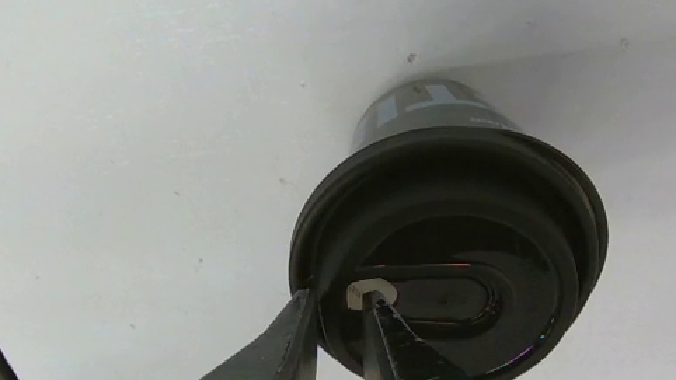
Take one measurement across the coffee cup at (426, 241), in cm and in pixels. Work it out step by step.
Physical size ~ 7.9 cm
Opposite edges: (329, 174), (562, 335)
Size in pixels = sqrt((562 - 329)**2 + (335 - 174)**2) = 283 px
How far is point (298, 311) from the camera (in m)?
0.121
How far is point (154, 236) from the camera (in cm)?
27.5
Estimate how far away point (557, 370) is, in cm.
32.1
